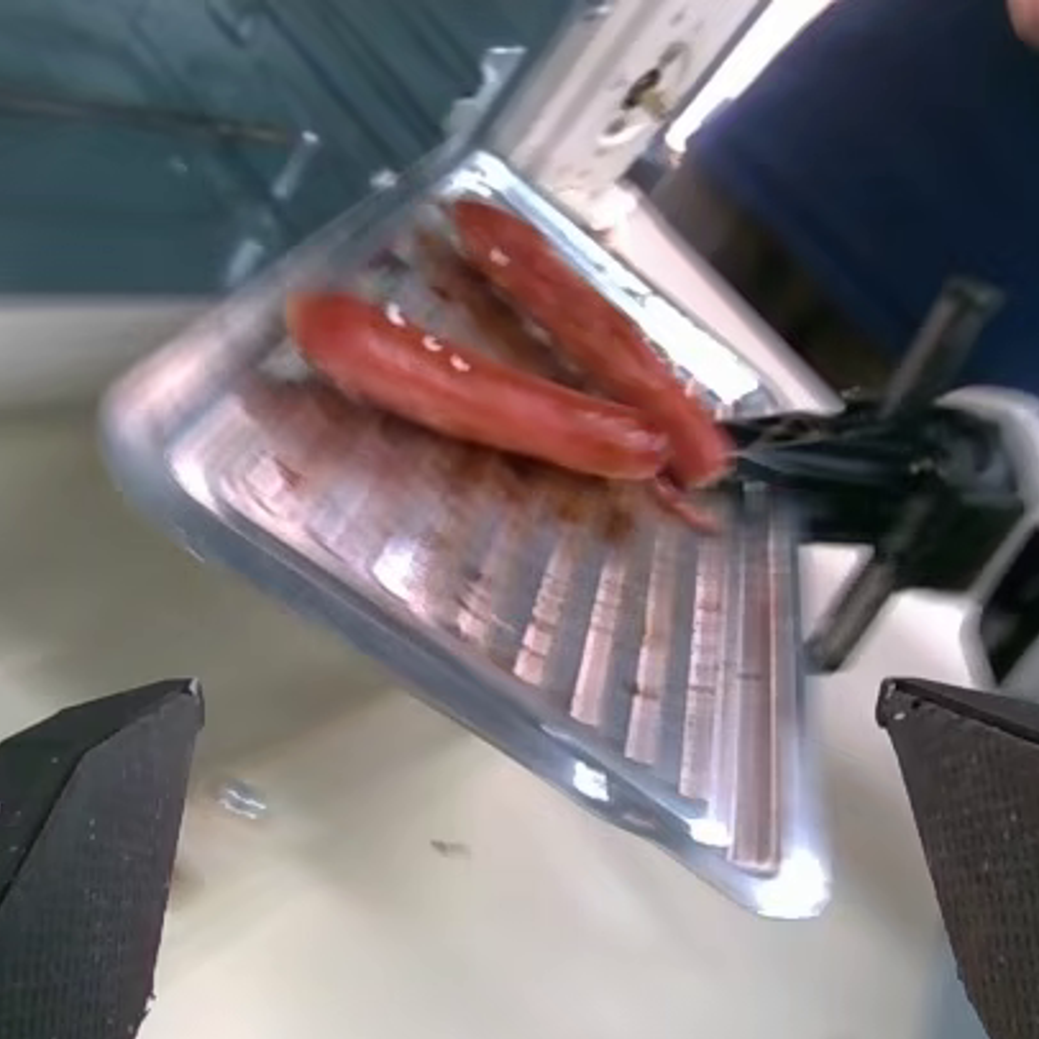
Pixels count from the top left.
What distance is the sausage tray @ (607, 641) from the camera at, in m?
It's 0.206 m away.

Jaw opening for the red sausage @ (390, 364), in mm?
18 mm

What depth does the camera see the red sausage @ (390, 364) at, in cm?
That's 19.8 cm.

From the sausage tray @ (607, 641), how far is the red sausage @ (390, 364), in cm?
The distance is about 7.0 cm.

